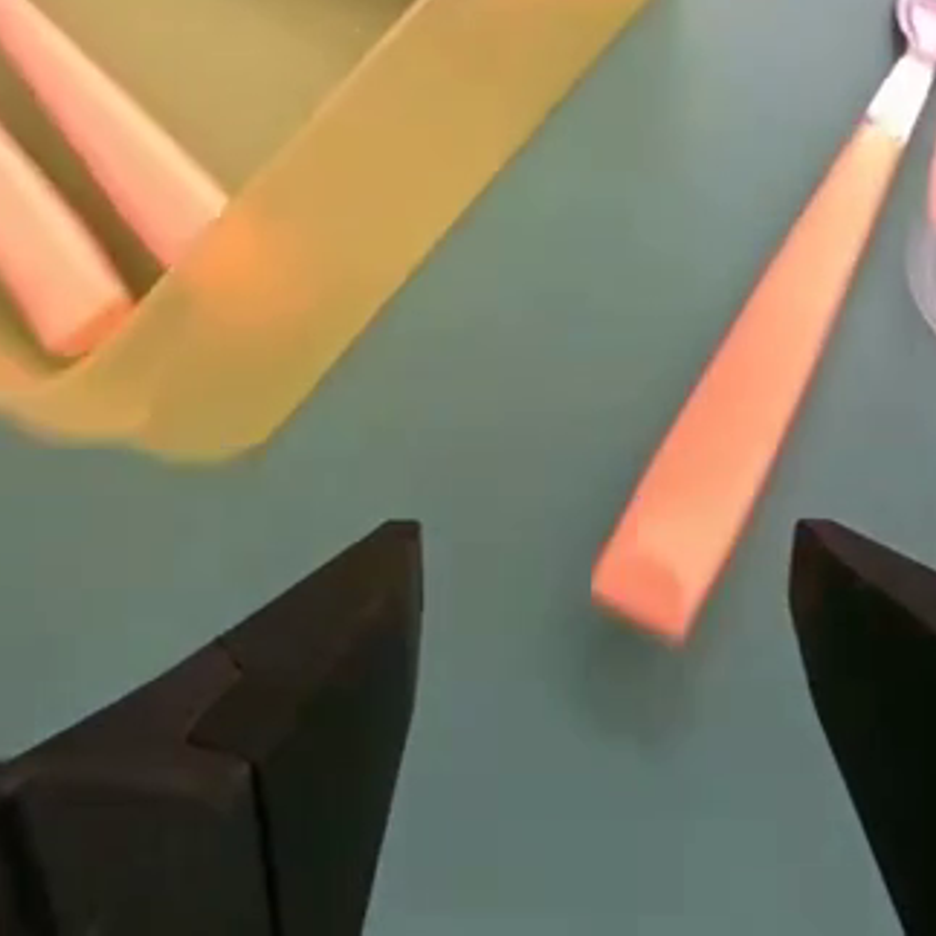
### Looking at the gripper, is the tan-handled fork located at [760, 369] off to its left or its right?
Right

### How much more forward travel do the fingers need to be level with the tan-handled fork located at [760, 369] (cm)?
7.0 centimeters

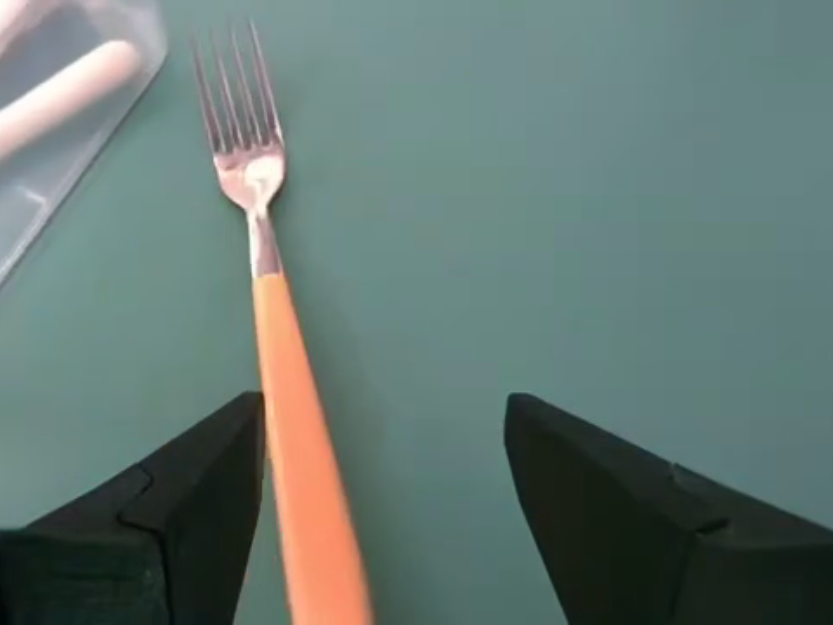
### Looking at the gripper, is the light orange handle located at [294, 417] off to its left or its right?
Left

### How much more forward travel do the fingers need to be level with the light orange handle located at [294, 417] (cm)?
3.5 centimeters

